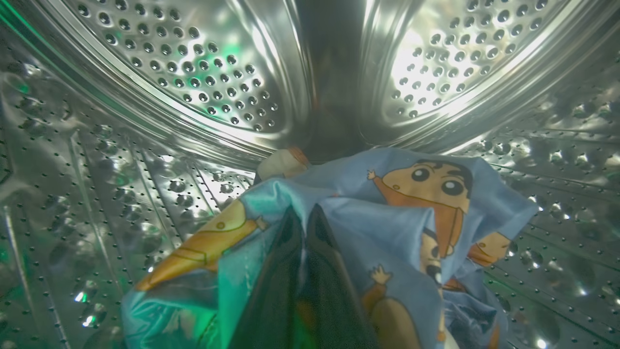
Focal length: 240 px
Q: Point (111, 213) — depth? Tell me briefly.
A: The camera sees point (111, 213) at a depth of 18 centimeters.
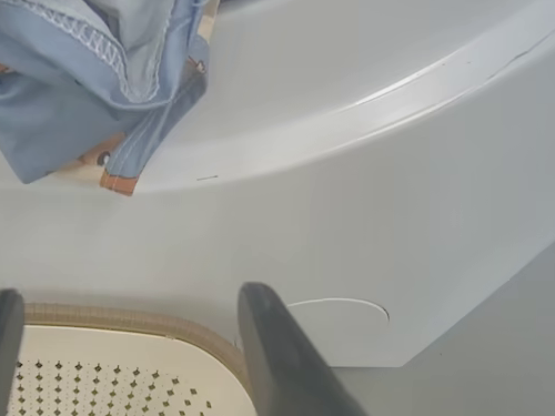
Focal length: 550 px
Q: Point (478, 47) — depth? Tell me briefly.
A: The camera sees point (478, 47) at a depth of 25 centimeters.
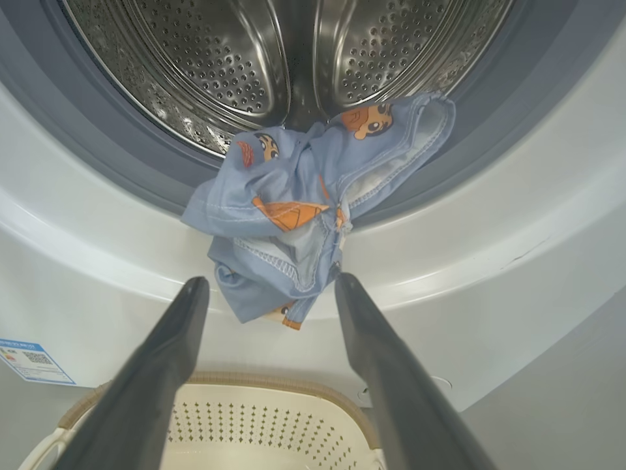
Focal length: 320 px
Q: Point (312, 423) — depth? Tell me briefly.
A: The camera sees point (312, 423) at a depth of 37 centimeters.
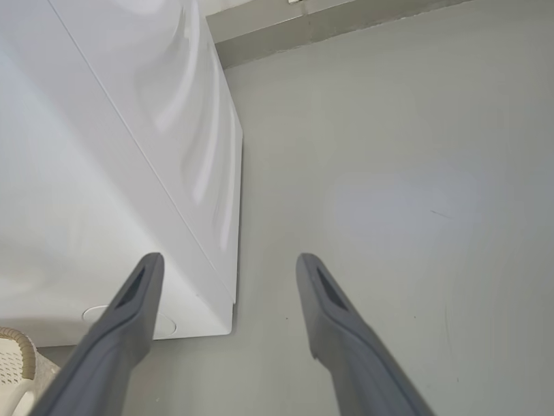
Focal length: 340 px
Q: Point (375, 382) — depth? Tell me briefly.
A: The camera sees point (375, 382) at a depth of 7 centimeters.
